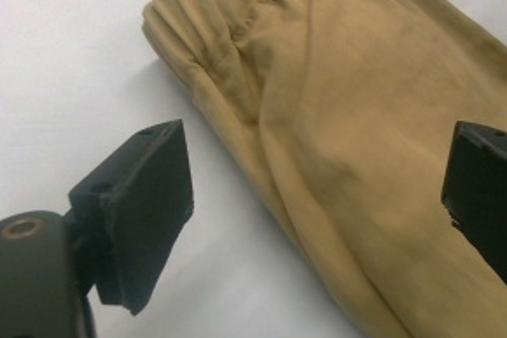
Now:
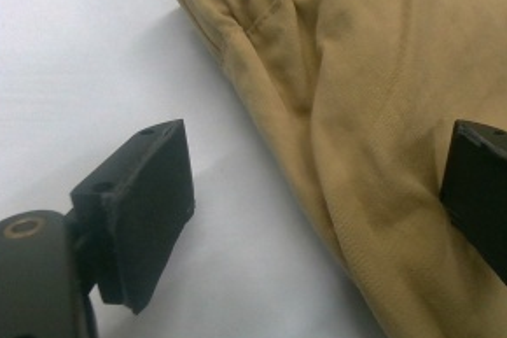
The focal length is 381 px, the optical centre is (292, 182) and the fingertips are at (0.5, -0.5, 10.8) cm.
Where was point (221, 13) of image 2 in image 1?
[188, 60]
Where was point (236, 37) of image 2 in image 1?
[200, 76]
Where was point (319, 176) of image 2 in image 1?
[268, 163]
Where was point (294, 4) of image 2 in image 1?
[237, 50]
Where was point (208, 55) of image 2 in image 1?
[181, 91]
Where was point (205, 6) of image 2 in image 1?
[177, 56]
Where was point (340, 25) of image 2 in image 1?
[268, 58]
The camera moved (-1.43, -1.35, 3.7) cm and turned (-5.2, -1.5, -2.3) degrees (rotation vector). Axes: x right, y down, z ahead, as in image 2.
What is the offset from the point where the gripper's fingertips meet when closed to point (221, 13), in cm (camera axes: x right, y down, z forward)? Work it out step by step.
Match in image 1: (188, 60)
Lens distortion: small
Corrected for the turn = (188, 60) rotated by (5.2, 1.5, 2.3) degrees = (201, 18)
Disparity in x = 201 - 221 = -20 px
Pixels from centre = 201 - 292 = -91 px
Depth = (focal length * move right - pixels from centre * move ahead) / disparity = (381 * (-1.43) - (-91) * 3.7) / (-20) = (-544.83 - (-336.7)) / (-20) = -208.13 / (-20) = 10.4 cm
Right of the camera = (x - centre x) * depth / focal length = (221 - 292) * 10.4 / 381 = -1.9 cm
Down from the camera = (y - centre y) * depth / focal length = (13 - 182) * 10.4 / 381 = -4.6 cm
Offset = (right, down, depth) - fingertips = (-1.9, -4.6, 10.4) - (0.5, -0.5, 10.8) = (-2.4, -4.1, -0.4) cm
Between the fingers? no
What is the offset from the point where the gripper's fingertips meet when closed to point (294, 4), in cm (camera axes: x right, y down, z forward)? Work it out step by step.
Match in image 1: (237, 50)
Lens distortion: small
Corrected for the turn = (237, 50) rotated by (5.2, 1.5, 2.3) degrees = (252, 8)
Disparity in x = 252 - 294 = -42 px
Pixels from centre = 252 - 292 = -40 px
Depth = (focal length * move right - pixels from centre * move ahead) / disparity = (381 * (-1.43) - (-40) * 3.7) / (-42) = (-544.83 - (-148)) / (-42) = -396.83 / (-42) = 9.4 cm
Right of the camera = (x - centre x) * depth / focal length = (294 - 292) * 9.4 / 381 = 0.0 cm
Down from the camera = (y - centre y) * depth / focal length = (4 - 182) * 9.4 / 381 = -4.4 cm
Offset = (right, down, depth) - fingertips = (0.0, -4.4, 9.4) - (0.5, -0.5, 10.8) = (-0.5, -3.9, -1.4) cm
Between the fingers? no
